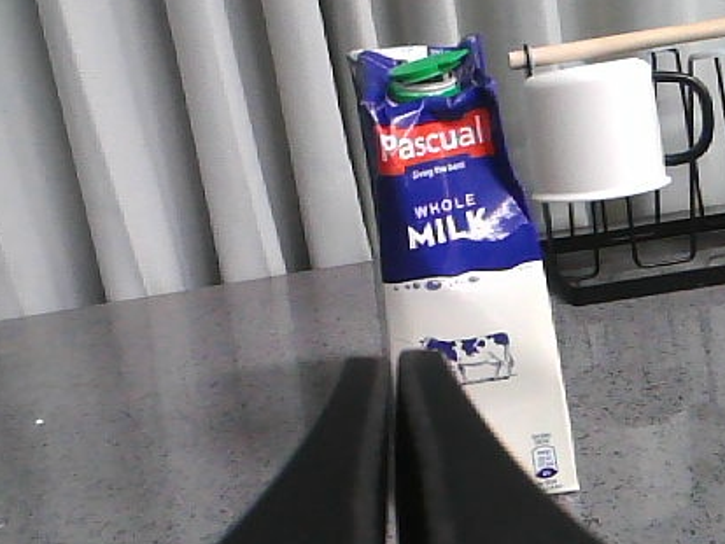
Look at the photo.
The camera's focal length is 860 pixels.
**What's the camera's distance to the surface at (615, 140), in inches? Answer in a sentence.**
It's 21.3 in away.

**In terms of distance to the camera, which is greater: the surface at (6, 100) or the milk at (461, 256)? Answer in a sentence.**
The surface at (6, 100) is further away.

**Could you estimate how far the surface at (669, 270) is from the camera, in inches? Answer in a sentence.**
That's 24.5 in.

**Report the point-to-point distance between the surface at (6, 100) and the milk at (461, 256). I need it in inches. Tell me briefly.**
About 22.1 in apart.

